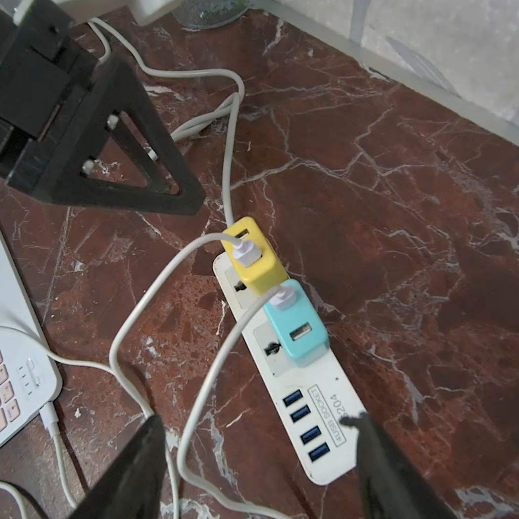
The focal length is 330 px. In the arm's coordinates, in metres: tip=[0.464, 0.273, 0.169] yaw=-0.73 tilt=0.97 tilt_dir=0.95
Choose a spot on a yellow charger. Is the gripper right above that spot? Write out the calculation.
Yellow charger: at (257, 259)
Where the gripper would land: (292, 432)
Gap right in the picture ≈ -0.014 m
Gap up in the picture ≈ 0.086 m
Picture right, in the arm's axes = (cos(yaw), sin(yaw)) = (cos(-0.73), sin(-0.73)) = (0.745, -0.667)
Picture up, in the arm's axes = (-sin(yaw), cos(yaw)) = (0.667, 0.745)
Move = gap right × picture right + gap up × picture up = -0.014 × (0.745, -0.667) + 0.086 × (0.667, 0.745) = (0.047, 0.073) m
Target = tip + move = (0.464, 0.273) + (0.047, 0.073) = (0.511, 0.346) m
Distance to move = √(0.047² + 0.073²) = 0.087 m
Lined up (within 0.02 m)? 0.087 ≥ 0.02, so no
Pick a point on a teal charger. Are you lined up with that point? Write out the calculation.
Teal charger: at (296, 325)
Where the gripper would land: (292, 432)
Gap right in the picture ≈ 0.007 m
Gap up in the picture ≈ 0.049 m
Picture right, in the arm's axes = (cos(yaw), sin(yaw)) = (cos(-0.73), sin(-0.73)) = (0.745, -0.667)
Picture up, in the arm's axes = (-sin(yaw), cos(yaw)) = (0.667, 0.745)
Move = gap right × picture right + gap up × picture up = 0.007 × (0.745, -0.667) + 0.049 × (0.667, 0.745) = (0.038, 0.032) m
Target = tip + move = (0.464, 0.273) + (0.038, 0.032) = (0.502, 0.305) m
Distance to move = √(0.038² + 0.032²) = 0.050 m
Lined up (within 0.02 m)? 0.050 ≥ 0.02, so no
